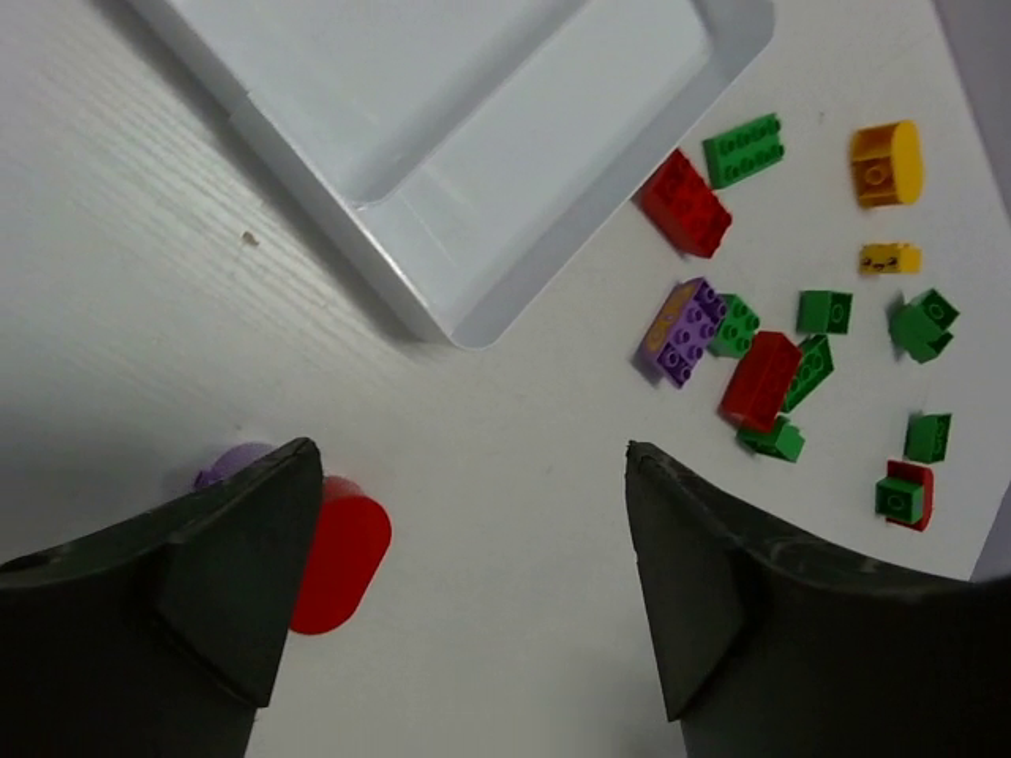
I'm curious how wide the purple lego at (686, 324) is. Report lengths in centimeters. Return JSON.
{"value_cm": 3.7}
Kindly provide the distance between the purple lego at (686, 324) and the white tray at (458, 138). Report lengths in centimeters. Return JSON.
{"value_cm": 17.5}
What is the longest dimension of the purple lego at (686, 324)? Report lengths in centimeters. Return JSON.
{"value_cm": 6.0}
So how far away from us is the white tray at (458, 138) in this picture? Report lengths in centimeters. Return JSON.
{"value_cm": 29.5}
